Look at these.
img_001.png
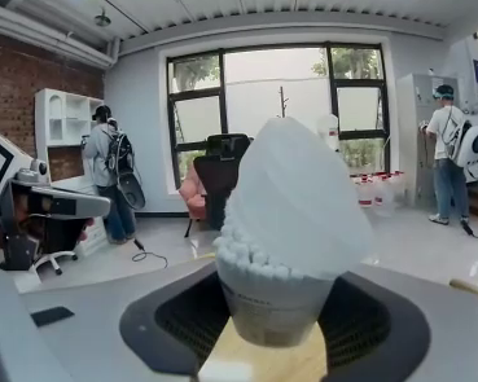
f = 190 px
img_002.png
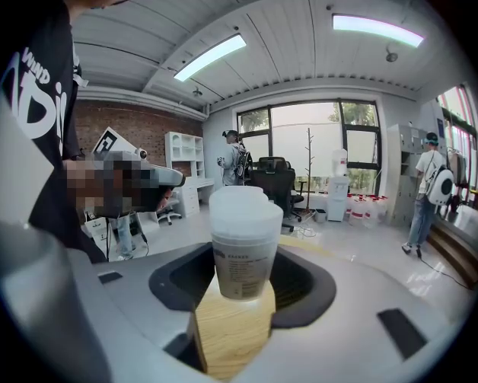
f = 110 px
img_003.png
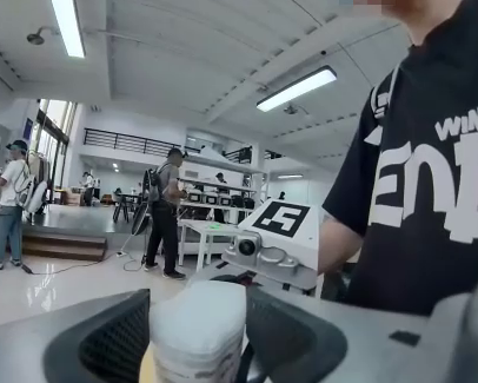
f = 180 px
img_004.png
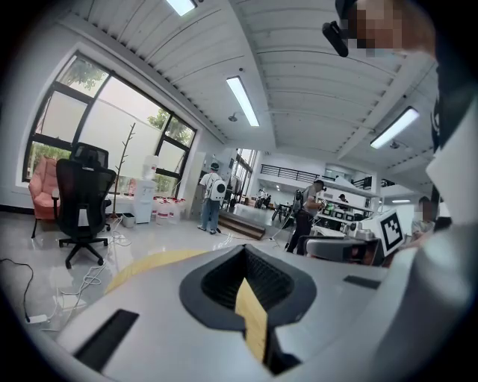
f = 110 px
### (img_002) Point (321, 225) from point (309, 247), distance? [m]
1.85 m

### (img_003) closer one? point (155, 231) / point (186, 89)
The nearer one is point (155, 231).

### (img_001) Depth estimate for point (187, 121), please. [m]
Its depth is about 3.05 m.

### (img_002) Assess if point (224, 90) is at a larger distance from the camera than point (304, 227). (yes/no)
Yes.

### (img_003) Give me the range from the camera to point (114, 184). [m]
Roughly 4.74 m from the viewpoint.

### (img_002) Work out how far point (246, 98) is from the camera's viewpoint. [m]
2.33 m, roughly.

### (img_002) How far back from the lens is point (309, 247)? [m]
Estimated at 0.37 m.

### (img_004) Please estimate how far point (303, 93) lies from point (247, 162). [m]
Roughly 3.83 m.

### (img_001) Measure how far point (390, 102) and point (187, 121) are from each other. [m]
Roughly 3.29 m.

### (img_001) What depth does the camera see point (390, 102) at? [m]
Depth: 2.25 m.

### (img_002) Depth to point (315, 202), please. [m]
Somewhere near 2.16 m.

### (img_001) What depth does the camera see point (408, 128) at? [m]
Looks like 1.93 m.

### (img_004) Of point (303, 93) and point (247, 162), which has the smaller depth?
Point (303, 93) is nearer the lens.

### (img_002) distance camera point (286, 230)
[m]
Estimated at 1.73 m.

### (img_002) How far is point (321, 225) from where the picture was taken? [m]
Depth: 1.73 m.

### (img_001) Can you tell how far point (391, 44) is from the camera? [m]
Approximately 1.87 m.

